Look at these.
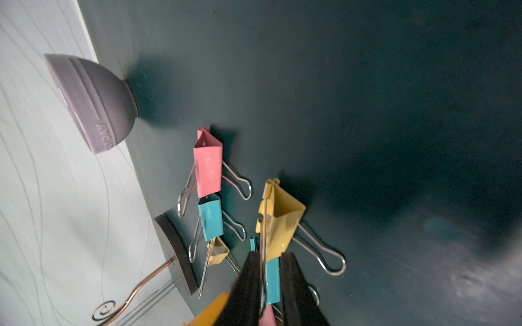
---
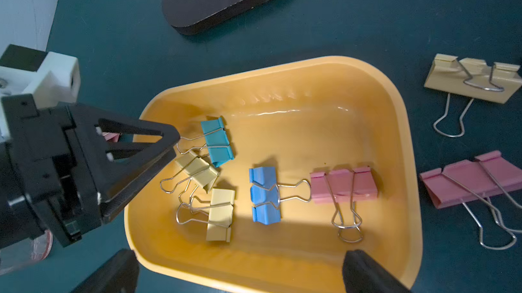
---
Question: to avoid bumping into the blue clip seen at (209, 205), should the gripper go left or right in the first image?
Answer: Right.

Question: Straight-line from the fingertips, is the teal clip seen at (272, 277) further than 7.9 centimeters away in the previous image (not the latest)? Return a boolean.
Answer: False

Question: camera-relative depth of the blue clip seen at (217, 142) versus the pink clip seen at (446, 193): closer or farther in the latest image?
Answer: Farther.

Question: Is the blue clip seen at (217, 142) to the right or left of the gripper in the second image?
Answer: Left.

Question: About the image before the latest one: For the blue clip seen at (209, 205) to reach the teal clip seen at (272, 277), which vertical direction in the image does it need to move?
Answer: Down.

